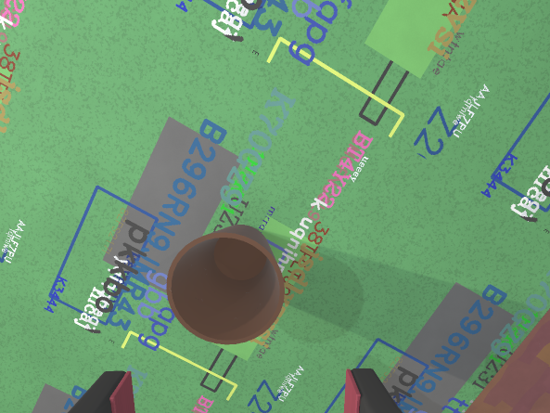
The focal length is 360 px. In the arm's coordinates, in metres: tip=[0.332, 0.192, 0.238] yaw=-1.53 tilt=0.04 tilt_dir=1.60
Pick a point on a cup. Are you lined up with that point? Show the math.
Cup: at (226, 286)
Where the gripper would land: (261, 268)
Gap right in the image ≈ -0.027 m
Gap up in the image ≈ -0.010 m
Image right, in the arm's axes = (cos(yaw), sin(yaw)) = (cos(-1.53), sin(-1.53)) = (0.041, -0.999)
Image up, in the arm's axes = (-sin(yaw), cos(yaw)) = (0.999, 0.041)
Move = gap right * image right + gap up * image up = -0.027 * (0.041, -0.999) + (-0.010) * (0.999, 0.041) = (-0.011, 0.027) m
Target = tip + move = (0.332, 0.192) + (-0.011, 0.027) = (0.321, 0.219) m
Distance to move = sqrt((-0.011)^2 + 0.027^2) = 0.029 m
Lined up (within 0.02 m)? 0.029 >= 0.02, so no
